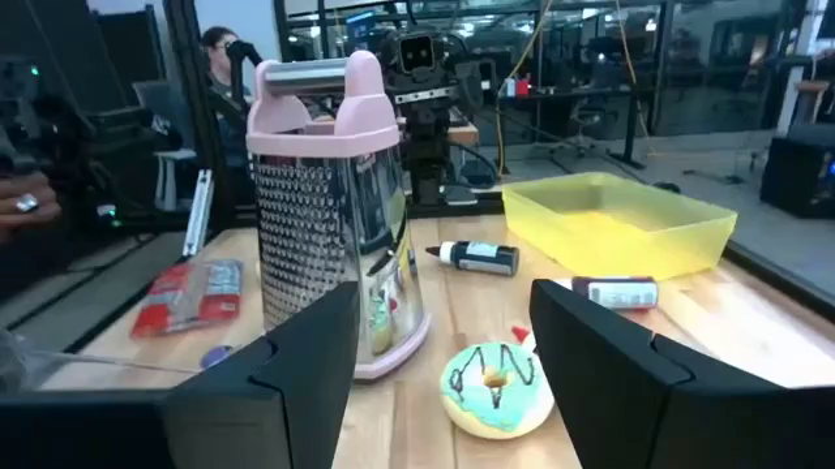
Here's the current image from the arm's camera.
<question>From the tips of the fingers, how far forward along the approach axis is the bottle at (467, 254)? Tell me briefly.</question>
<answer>39.1 centimeters from the fingertips.</answer>
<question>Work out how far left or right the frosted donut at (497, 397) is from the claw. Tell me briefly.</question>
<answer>Maybe 4.6 centimeters right.</answer>
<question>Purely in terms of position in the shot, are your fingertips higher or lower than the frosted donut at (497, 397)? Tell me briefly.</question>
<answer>The fingertips are higher in the shot.</answer>
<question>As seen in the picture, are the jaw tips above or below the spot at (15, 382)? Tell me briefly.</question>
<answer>The jaw tips appear above the spot at (15, 382) in the picture.</answer>
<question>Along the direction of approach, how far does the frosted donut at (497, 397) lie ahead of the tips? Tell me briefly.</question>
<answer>About 13.6 centimeters along the axis.</answer>
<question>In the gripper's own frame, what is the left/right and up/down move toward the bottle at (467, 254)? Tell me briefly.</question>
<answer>Move 5.5 centimeters right and 15.9 centimeters down.</answer>
